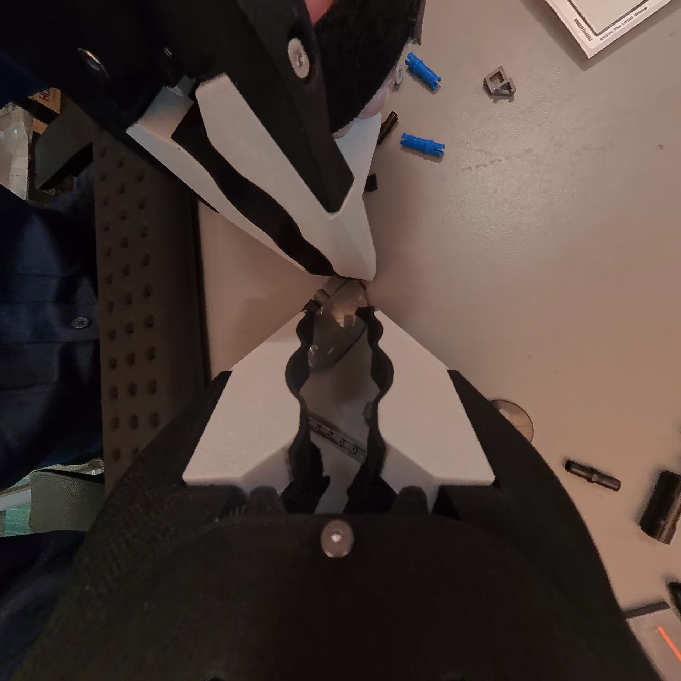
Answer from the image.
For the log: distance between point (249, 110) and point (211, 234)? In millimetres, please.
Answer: 163 mm.
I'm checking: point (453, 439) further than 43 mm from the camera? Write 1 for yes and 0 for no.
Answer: 1
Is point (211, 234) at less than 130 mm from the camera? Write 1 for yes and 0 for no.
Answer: 0
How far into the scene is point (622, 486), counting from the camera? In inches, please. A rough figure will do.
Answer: 4 in.
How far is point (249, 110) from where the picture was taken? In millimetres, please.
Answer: 64 mm.
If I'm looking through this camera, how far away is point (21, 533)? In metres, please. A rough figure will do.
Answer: 1.55 m.
